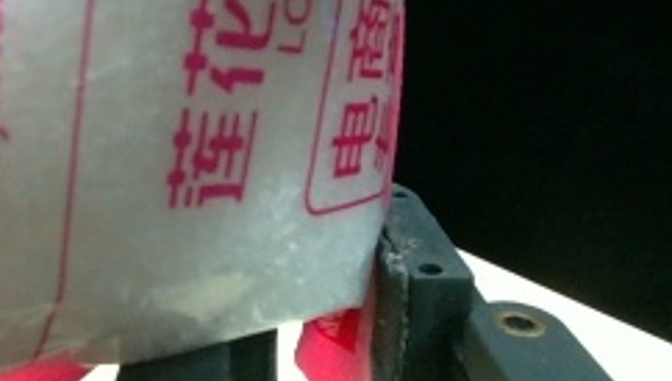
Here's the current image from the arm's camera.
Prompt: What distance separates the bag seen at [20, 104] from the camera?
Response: 6 cm

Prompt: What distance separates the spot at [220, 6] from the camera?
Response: 6 cm

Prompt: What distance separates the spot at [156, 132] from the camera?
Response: 6 cm

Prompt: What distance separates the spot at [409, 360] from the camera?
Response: 8 cm

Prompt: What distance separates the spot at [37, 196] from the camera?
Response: 6 cm

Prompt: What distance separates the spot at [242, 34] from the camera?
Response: 6 cm

